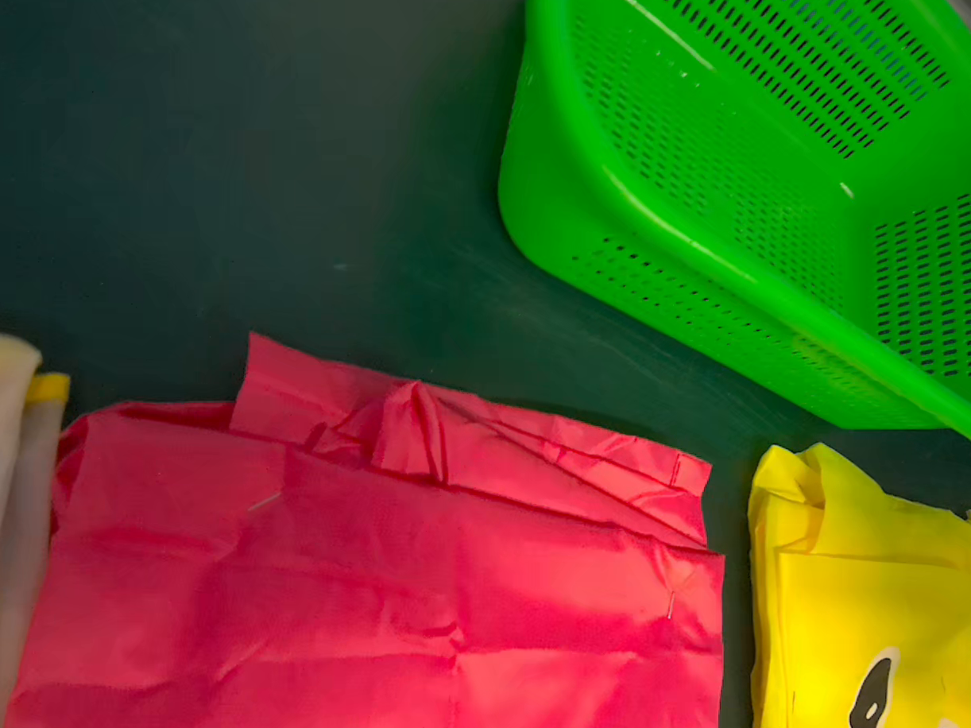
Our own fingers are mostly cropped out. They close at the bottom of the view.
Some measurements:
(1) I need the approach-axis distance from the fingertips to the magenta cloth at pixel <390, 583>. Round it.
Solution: Approx. 3 inches
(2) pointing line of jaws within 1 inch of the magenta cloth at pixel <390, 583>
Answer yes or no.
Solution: No
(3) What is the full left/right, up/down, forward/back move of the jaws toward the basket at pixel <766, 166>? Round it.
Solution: Right: 7 inches / up: 3 inches / forward: 13 inches
